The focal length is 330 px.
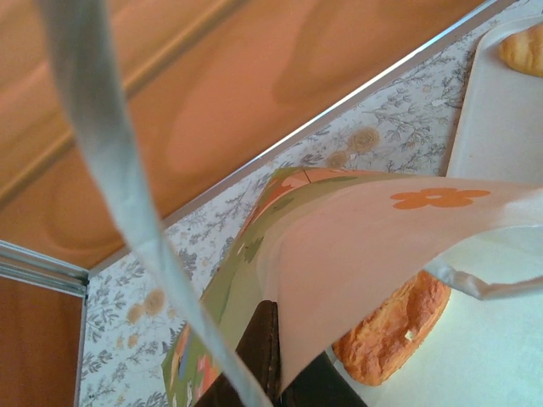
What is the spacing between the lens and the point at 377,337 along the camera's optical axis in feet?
0.82

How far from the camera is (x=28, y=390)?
47.3cm

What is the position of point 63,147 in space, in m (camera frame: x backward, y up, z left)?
(-0.429, 0.072, 0.273)

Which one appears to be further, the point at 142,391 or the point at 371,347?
the point at 142,391

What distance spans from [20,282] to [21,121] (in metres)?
0.30

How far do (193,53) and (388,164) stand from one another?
26.2cm

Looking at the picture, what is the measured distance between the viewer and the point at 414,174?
35.5 centimetres

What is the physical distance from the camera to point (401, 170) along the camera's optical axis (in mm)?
365

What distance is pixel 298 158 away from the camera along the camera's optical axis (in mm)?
452

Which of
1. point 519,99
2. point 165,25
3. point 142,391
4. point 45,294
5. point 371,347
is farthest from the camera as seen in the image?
point 45,294

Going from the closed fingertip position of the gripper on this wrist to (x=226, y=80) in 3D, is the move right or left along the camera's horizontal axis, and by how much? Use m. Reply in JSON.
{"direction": "left", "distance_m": 0.061}

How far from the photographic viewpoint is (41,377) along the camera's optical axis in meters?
0.50

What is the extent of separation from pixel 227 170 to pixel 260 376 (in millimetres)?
487

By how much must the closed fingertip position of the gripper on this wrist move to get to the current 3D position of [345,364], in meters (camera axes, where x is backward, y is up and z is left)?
(-0.159, -0.092, -0.055)

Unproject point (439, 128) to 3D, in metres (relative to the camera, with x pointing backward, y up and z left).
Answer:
(-0.365, 0.082, -0.185)

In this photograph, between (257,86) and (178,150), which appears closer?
(257,86)

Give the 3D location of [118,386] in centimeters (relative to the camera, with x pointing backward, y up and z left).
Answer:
(-42.9, -24.1, 20.1)

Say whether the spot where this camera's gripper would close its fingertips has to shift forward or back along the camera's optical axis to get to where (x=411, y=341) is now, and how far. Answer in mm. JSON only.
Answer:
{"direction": "forward", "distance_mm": 146}

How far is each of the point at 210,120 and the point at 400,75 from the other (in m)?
0.26

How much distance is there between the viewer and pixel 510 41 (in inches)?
13.22

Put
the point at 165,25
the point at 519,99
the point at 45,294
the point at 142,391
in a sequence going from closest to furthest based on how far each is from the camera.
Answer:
the point at 519,99 < the point at 165,25 < the point at 142,391 < the point at 45,294

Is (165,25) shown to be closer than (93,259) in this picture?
Yes

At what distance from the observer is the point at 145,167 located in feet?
1.61

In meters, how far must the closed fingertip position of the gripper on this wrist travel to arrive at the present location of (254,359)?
0.04

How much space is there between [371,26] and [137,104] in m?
0.31

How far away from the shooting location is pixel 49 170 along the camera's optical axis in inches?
17.68

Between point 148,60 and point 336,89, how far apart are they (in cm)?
25.3
